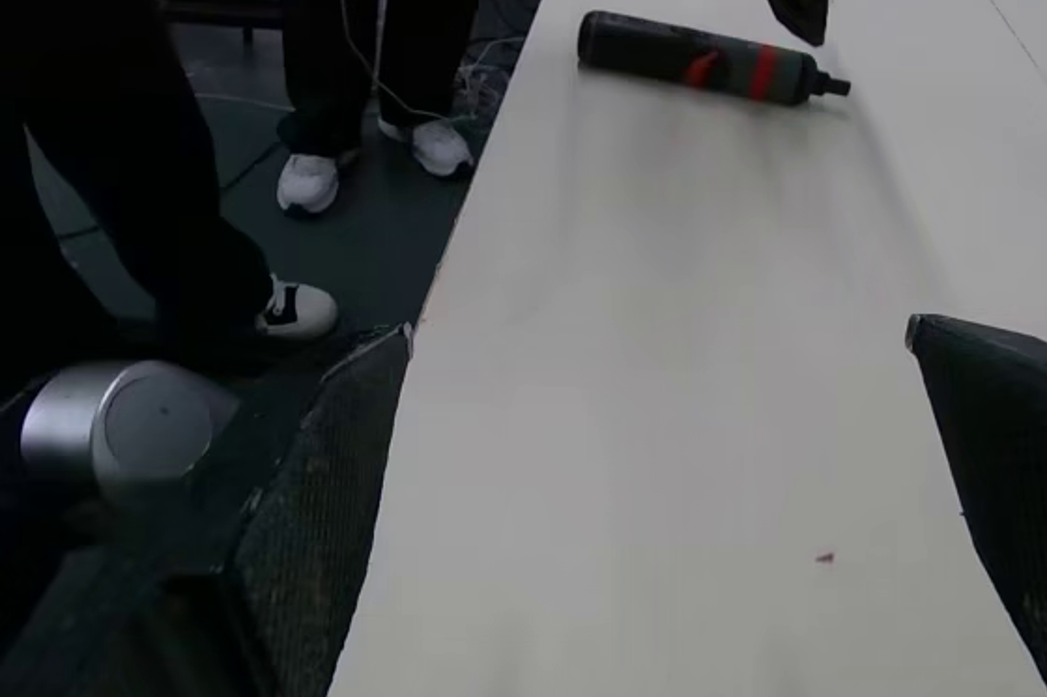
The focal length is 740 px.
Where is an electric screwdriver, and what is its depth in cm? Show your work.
Position in the image: (621, 43)
Edge pixels: (581, 36), (849, 89)
Span in pixels = √((849 − 581)² + (89 − 36)²) = 273 px
Actual span ≈ 16.8 cm
Distance from the camera = focal length × actual span ÷ span in pixels = 740 × 16.8 ÷ 273 = 45.5 cm
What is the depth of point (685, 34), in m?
0.443
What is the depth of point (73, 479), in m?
0.368
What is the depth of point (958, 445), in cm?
9.2
